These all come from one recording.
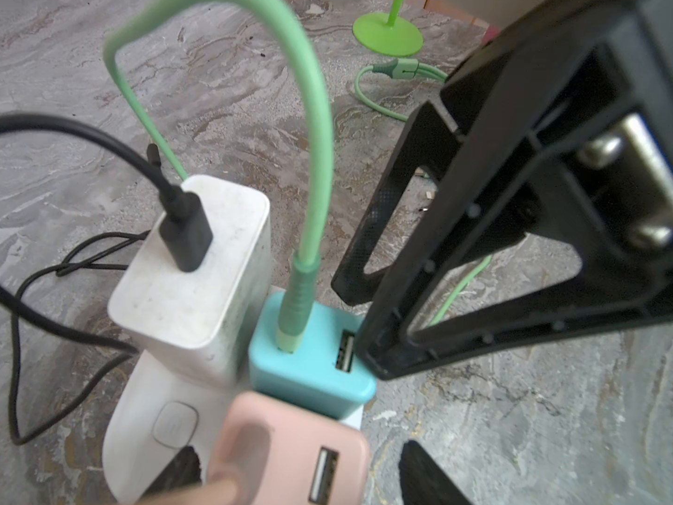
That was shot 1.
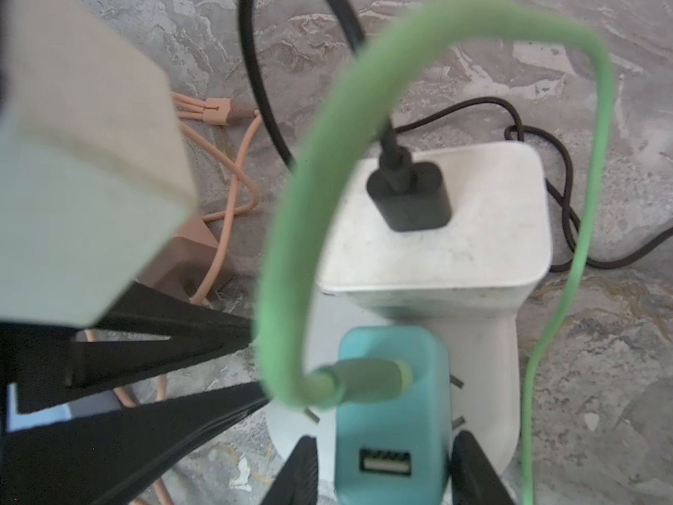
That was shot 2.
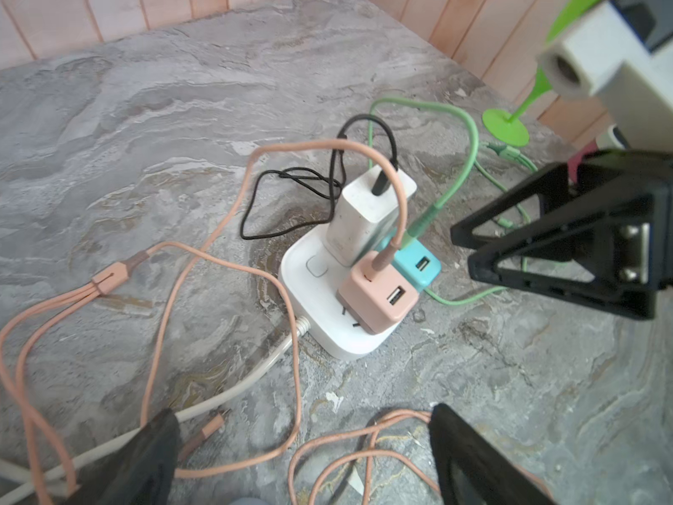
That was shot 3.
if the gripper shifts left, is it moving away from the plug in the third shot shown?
Yes.
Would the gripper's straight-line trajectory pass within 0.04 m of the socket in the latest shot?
Yes.
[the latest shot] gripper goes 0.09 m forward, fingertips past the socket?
No.
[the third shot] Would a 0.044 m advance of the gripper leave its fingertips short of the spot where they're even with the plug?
Yes.
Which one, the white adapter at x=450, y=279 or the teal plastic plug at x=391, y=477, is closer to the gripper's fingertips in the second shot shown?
teal plastic plug
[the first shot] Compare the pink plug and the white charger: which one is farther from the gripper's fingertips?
white charger
